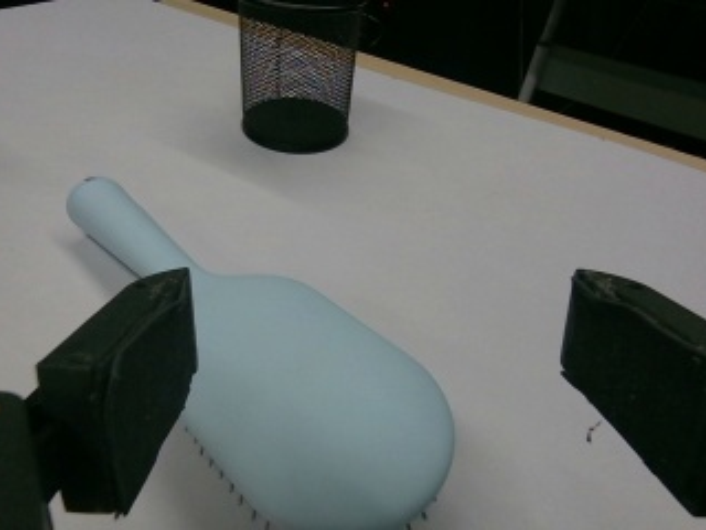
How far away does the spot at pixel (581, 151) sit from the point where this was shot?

Roughly 40.2 centimetres from the viewpoint.

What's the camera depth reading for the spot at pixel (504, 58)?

Depth: 187.3 centimetres.

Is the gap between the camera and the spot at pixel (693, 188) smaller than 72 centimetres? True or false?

true

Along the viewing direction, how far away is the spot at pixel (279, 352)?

16.4 centimetres or so.

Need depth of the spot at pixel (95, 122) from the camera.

I'd say 34.6 centimetres.

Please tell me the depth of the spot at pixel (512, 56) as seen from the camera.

It's roughly 185.1 centimetres from the lens.

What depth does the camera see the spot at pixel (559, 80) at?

160.4 centimetres from the camera.

